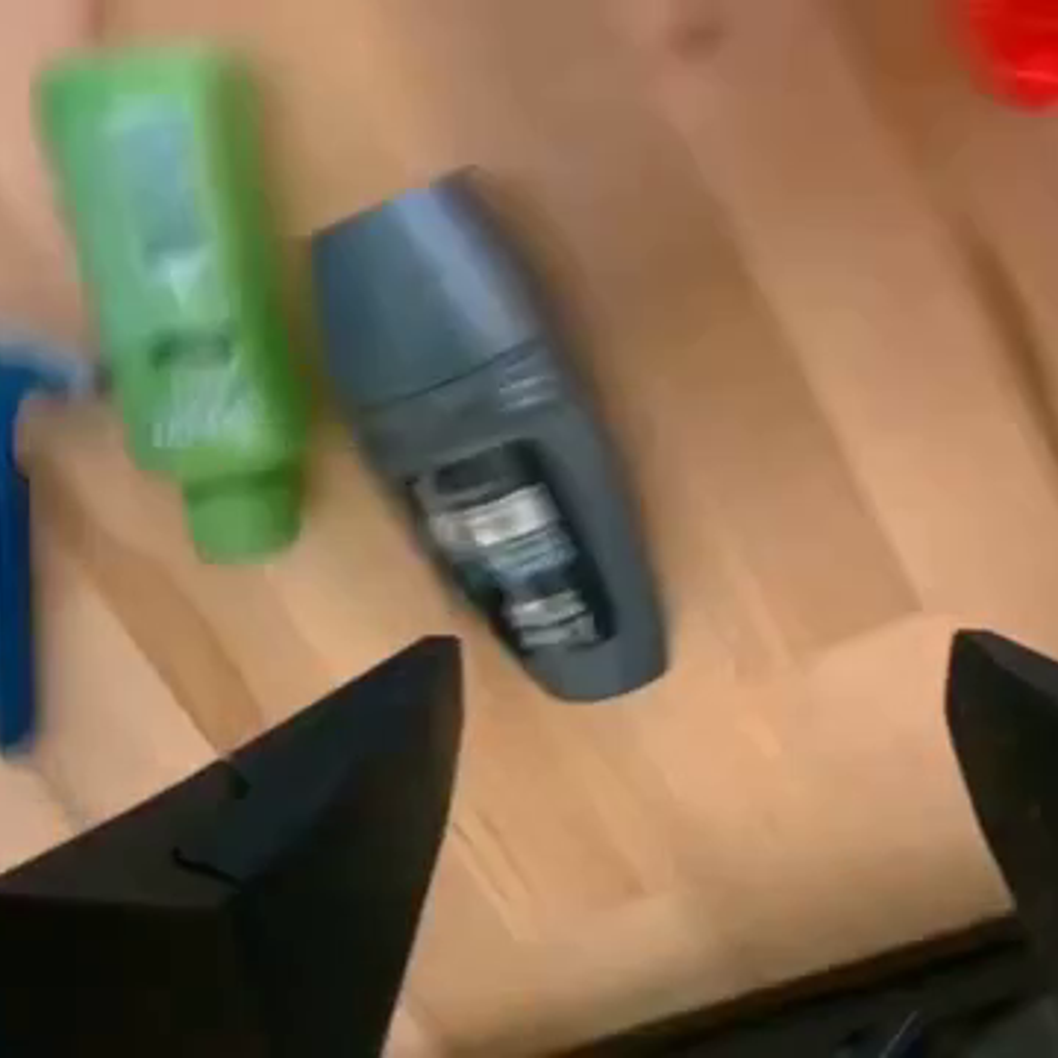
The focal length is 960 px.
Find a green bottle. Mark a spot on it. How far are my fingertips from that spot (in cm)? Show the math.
Where the fingertips would meet: pixel (727, 690), depth ≈ 10.9 cm
Green bottle: pixel (148, 107), depth ≈ 16.8 cm
Ahead = object depth - fingertip depth = 16.8 - 10.9 = 5.9 cm
Right of the fingertips ≈ -9.7 cm
Down from the fingertips ≈ -9.3 cm
Total distance = sqrt(ahead^2 + right^2 + down^2) = sqrt(5.9^2 + (-9.7)^2 + (-9.3)^2) = 14.7 cm
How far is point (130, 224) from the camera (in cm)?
17.4
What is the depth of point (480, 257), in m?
0.182
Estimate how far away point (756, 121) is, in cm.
17.8
